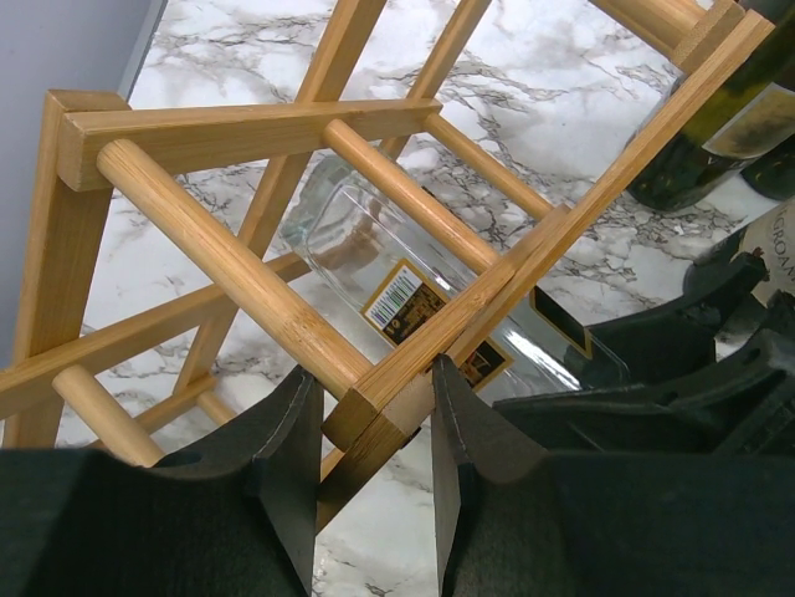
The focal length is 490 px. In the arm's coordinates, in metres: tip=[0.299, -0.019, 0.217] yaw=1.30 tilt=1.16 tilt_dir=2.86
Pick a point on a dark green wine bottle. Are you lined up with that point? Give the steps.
Dark green wine bottle: pixel (772, 174)
Going straight down, the gripper lands at: (379, 366)
Gap right in the image ≈ 0.300 m
Gap up in the image ≈ 0.177 m
Image right, in the arm's axes = (cos(yaw), sin(yaw)) = (cos(1.30), sin(1.30)) = (0.267, 0.964)
Image up, in the arm's axes = (-sin(yaw), cos(yaw)) = (-0.964, 0.267)
Move = gap right · image right + gap up · image up = 0.300 · (0.267, 0.964) + 0.177 · (-0.964, 0.267) = (-0.091, 0.336) m
New position = tip + move = (0.299, -0.019) + (-0.091, 0.336) = (0.208, 0.317) m
Distance to move = √((-0.091)² + 0.336²) = 0.348 m
Lined up (within 0.02 m)? 0.348 ≥ 0.02, so no
